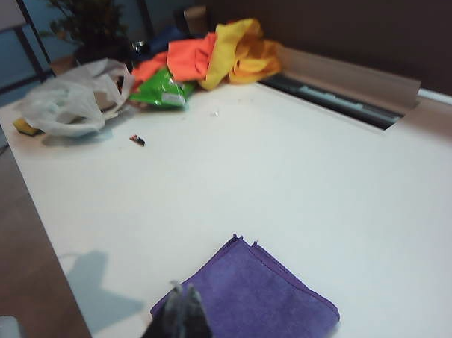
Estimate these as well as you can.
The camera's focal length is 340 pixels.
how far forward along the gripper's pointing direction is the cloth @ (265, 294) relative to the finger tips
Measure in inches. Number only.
7.5
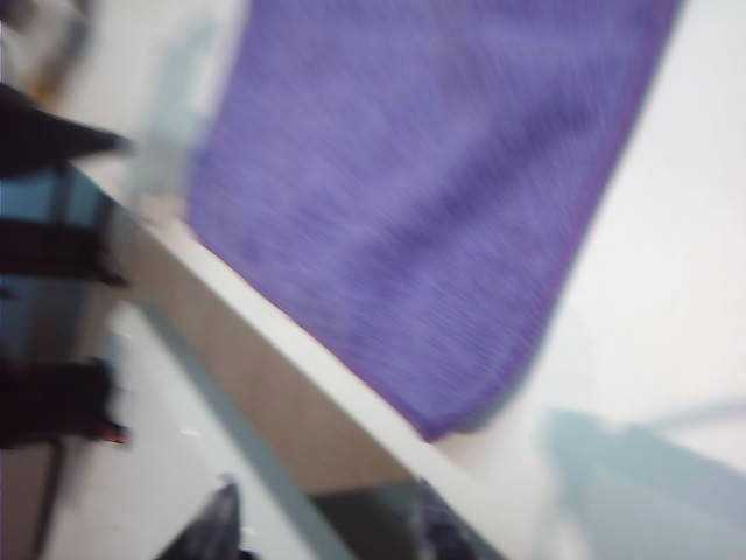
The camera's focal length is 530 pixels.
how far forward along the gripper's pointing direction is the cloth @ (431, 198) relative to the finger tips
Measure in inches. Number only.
5.2
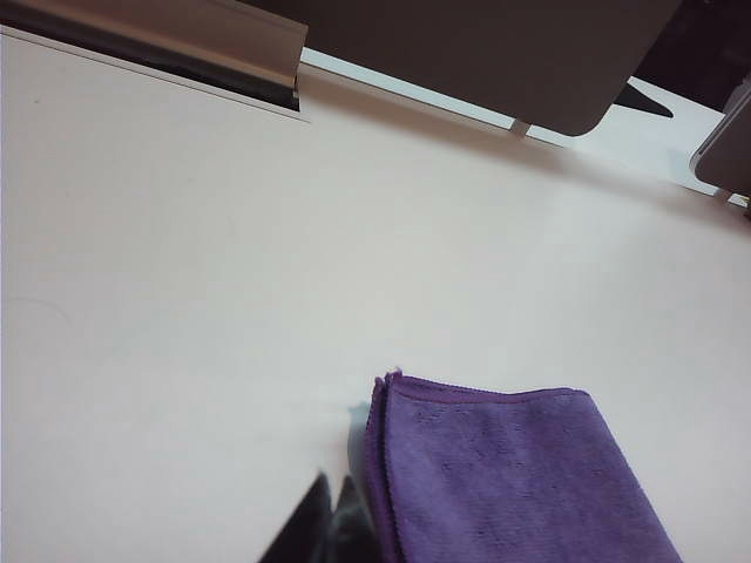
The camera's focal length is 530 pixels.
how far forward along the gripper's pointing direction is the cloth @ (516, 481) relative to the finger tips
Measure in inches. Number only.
5.0
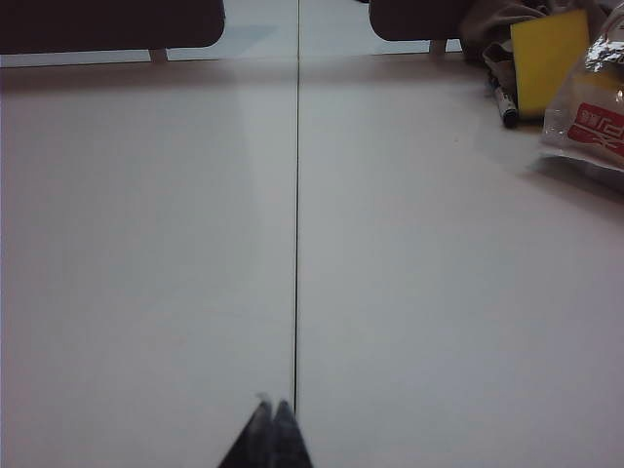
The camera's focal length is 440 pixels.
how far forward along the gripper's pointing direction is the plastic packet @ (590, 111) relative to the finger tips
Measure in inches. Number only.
11.2
